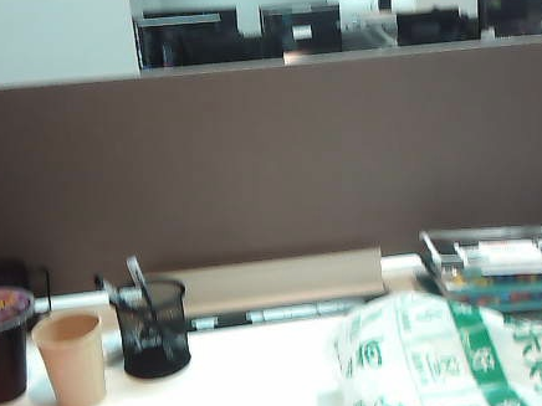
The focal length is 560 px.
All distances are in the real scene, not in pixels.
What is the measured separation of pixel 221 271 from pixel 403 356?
441 mm

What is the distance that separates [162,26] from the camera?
12.912 ft

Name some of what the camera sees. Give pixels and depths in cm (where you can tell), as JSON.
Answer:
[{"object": "mesh pen holder", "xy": [154, 327]}, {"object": "paper cup", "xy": [75, 359], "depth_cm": 58.0}]

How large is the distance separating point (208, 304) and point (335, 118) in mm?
332

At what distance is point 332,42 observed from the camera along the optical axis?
434.8 centimetres

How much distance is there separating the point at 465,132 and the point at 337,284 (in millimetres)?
297

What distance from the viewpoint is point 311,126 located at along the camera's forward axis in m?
0.824

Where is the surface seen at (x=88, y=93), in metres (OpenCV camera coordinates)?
(-0.245, -0.147, 0.766)

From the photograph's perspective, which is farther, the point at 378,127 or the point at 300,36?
the point at 300,36

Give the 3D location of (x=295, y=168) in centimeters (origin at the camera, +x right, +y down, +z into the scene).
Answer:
(3.6, -5.1, 83.9)

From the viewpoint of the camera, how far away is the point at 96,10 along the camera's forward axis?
2.222m

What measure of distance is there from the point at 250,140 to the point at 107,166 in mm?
206

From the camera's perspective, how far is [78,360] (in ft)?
1.913

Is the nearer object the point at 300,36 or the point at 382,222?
the point at 382,222

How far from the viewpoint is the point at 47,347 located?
572 mm

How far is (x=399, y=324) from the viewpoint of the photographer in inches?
18.28

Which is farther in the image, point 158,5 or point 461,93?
point 158,5

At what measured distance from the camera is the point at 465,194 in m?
0.893
